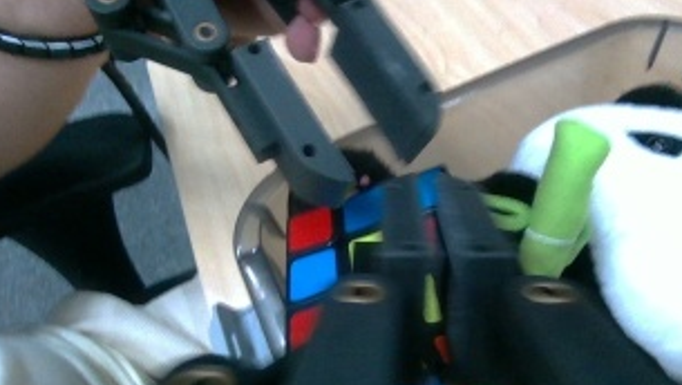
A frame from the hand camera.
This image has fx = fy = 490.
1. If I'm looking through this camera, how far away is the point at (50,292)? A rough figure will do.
Around 117 cm.
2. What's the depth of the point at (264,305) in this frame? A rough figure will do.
Around 17 cm.
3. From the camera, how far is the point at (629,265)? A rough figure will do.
Around 17 cm.
